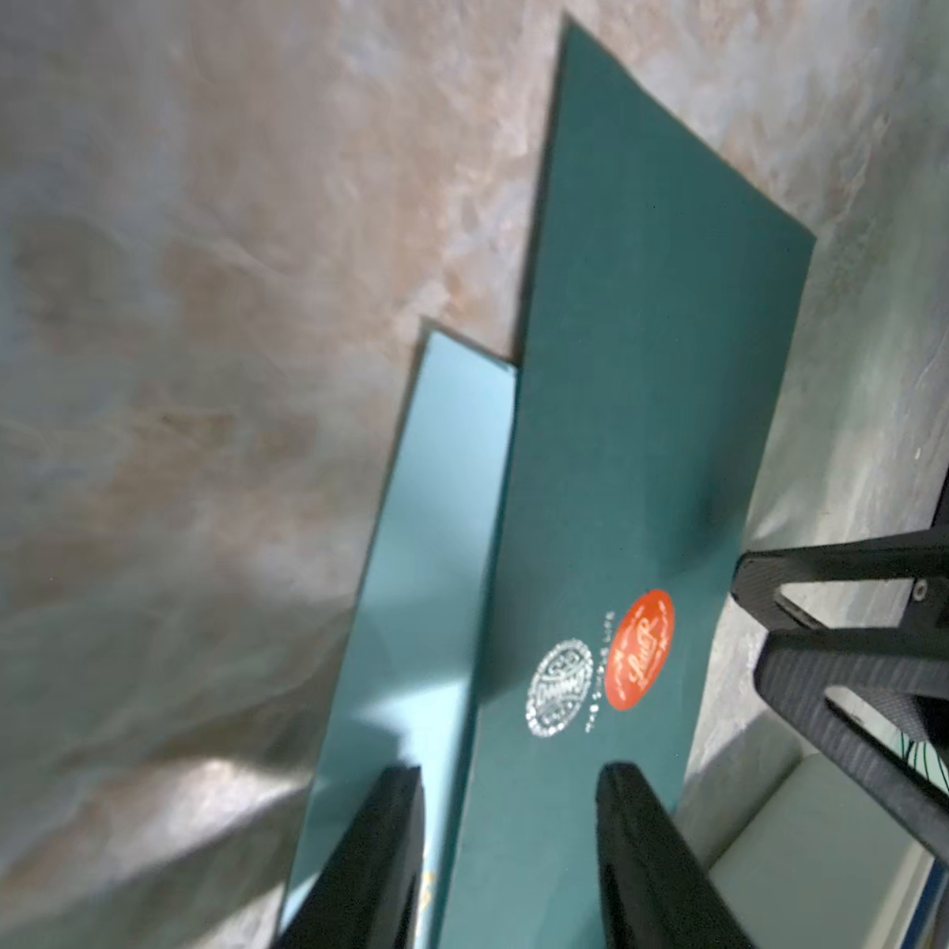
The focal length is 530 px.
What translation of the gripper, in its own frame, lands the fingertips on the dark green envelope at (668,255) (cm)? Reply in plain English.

About 3.4 cm right, 7.8 cm up and 5.8 cm forward.

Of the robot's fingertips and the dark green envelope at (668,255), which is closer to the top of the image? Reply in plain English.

The dark green envelope at (668,255) is closer to the top edge than the robot's fingertips.

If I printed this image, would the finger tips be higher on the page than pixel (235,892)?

Yes.

